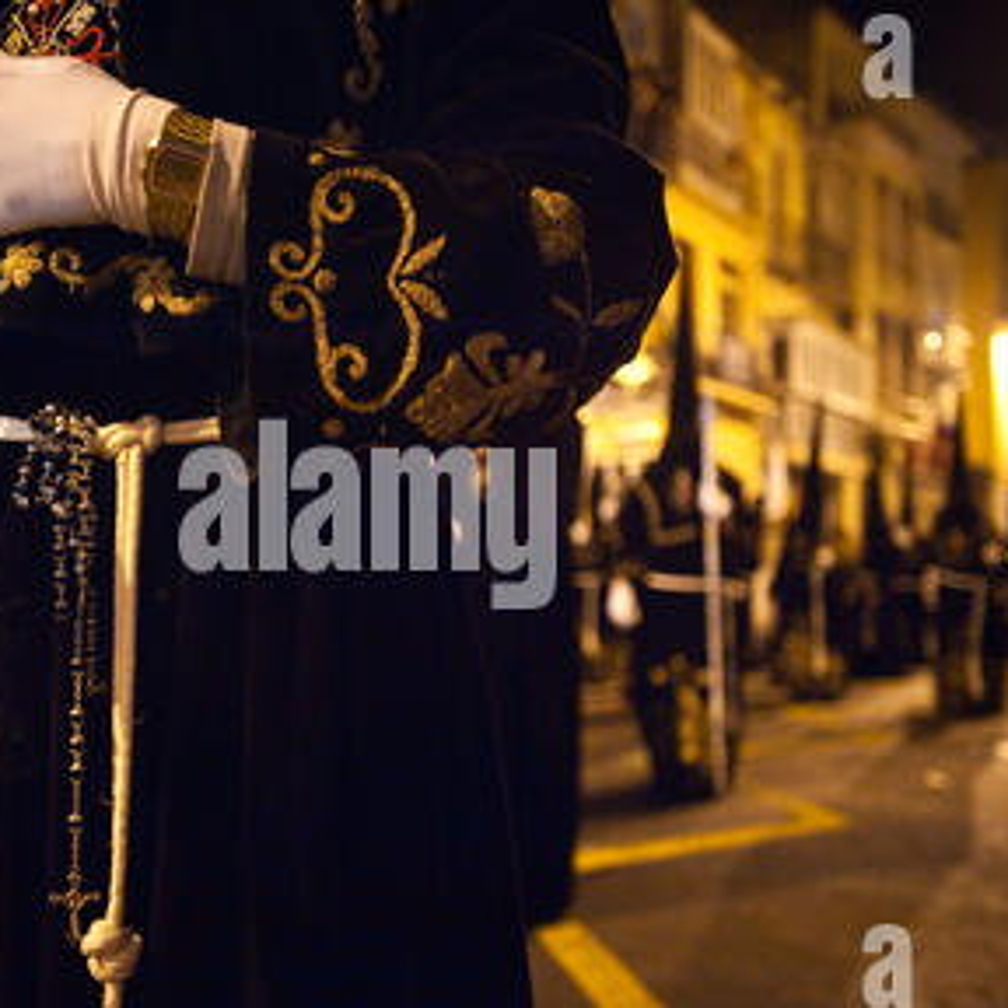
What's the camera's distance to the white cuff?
Around 90.3 centimeters.
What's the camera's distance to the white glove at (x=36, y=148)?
92.3 centimeters or so.
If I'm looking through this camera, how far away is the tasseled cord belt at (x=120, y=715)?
It's roughly 98.7 centimeters from the lens.
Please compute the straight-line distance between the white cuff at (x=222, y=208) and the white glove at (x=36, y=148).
approx 14.5 centimeters
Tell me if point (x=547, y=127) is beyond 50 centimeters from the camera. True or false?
true
